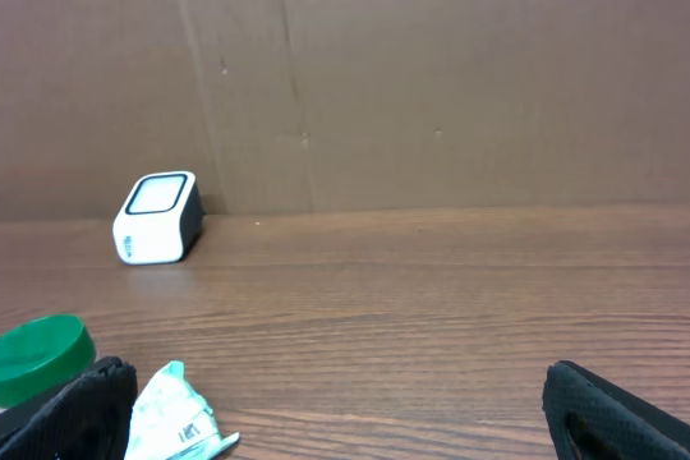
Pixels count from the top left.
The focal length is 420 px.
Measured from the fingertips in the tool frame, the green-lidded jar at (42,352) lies 8.1 inches left, 4.6 inches down and 5.6 inches forward.
